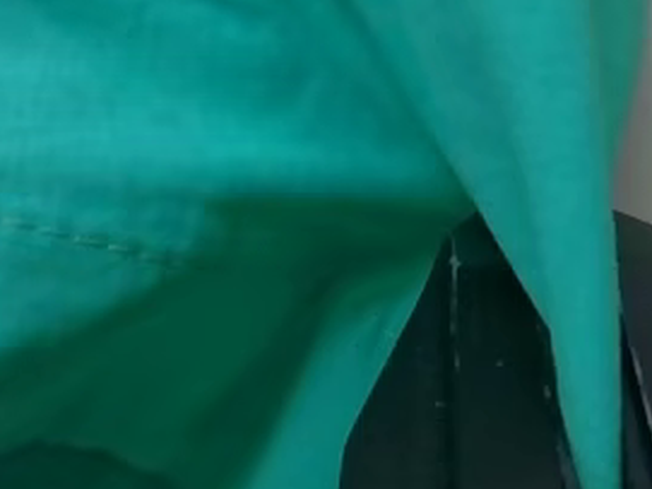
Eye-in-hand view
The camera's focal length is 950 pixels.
**Question:** whats closer to the camera the surface at (542, 439) or the surface at (364, 59)
Reply in plain English.
**Answer:** The surface at (542, 439) is closer.

**Question:** What distance is the surface at (107, 381) from the camera at? In mm, please. Roughly is fine. Reply in plain English.
**Answer:** Roughly 87 millimeters.

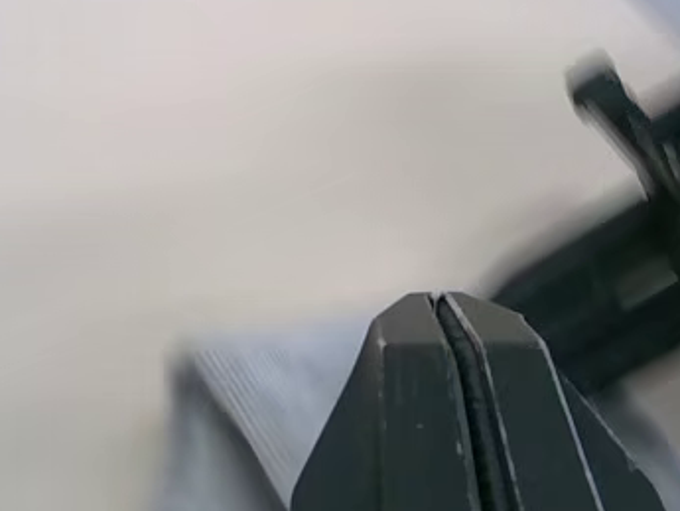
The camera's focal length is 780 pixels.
**Question:** whats closer to the camera the surface at (217, 385) or the surface at (365, 395)
Reply in plain English.
**Answer:** The surface at (365, 395) is closer.

**Question:** What distance is the surface at (458, 360) from the camera at? In mm, please. Roughly is fine. Reply in plain English.
**Answer:** Roughly 75 millimeters.

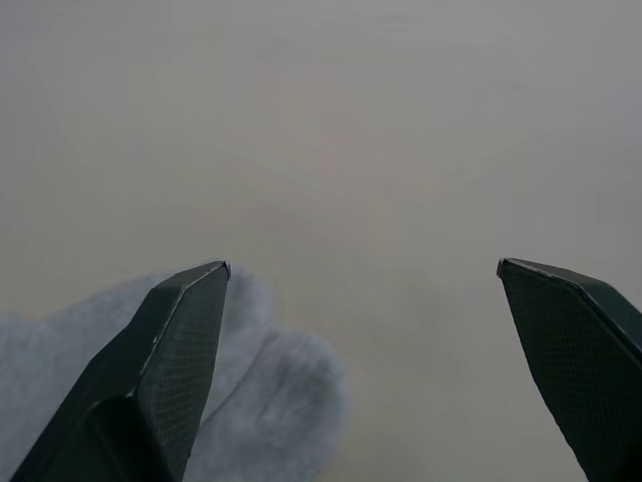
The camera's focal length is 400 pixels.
**Question:** whats closer to the camera the surface at (605, 330) or the surface at (296, 440)
Reply in plain English.
**Answer:** The surface at (605, 330) is closer.

**Question:** What distance is the surface at (535, 336) from the camera at? In mm, please. Roughly is fine. Reply in plain English.
**Answer:** Roughly 84 millimeters.

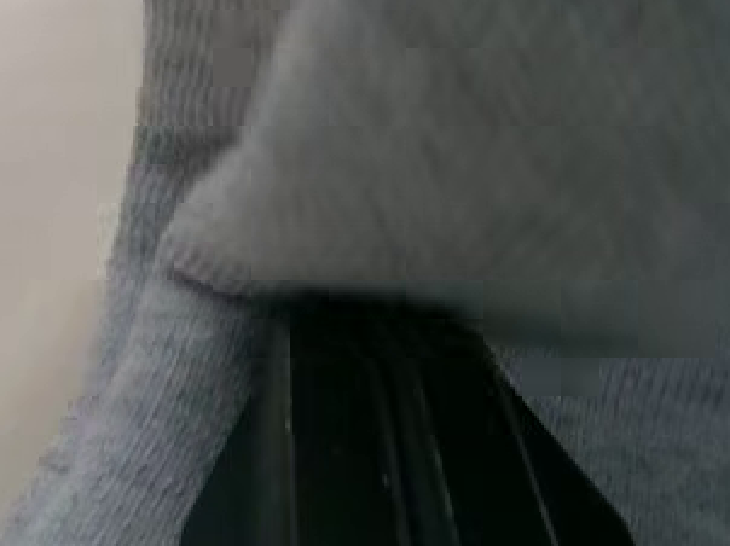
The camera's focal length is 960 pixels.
**Question:** What distance is the surface at (160, 235) from the camera at? In mm, please. Roughly is fine. Reply in plain English.
**Answer:** Roughly 87 millimeters.

